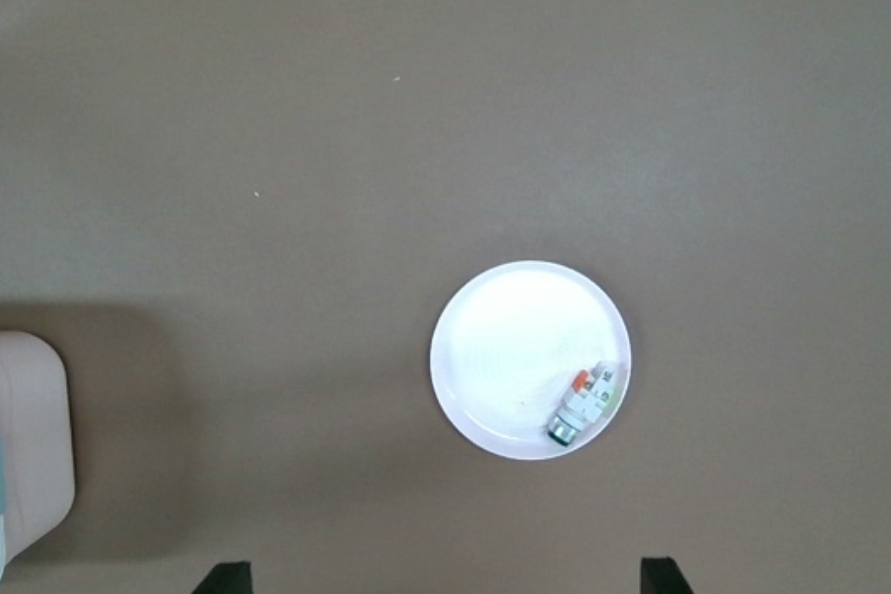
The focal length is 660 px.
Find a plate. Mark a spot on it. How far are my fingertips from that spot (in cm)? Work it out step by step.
Where the fingertips would meet: at (446, 572), depth: about 16.4 cm
Plate: at (526, 325), depth: about 61.7 cm
Forward = object depth - fingertip depth = 61.7 - 16.4 = 45.3 cm
Right of the fingertips: about 4.4 cm
Down from the fingertips: about -6.6 cm
Straight-line distance = sqrt(forward^2 + right^2 + down^2) = sqrt(45.3^2 + 4.4^2 + (-6.6)^2) = 46.0 cm
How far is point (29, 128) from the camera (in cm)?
61.1
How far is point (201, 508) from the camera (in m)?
0.643
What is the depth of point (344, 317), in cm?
62.3
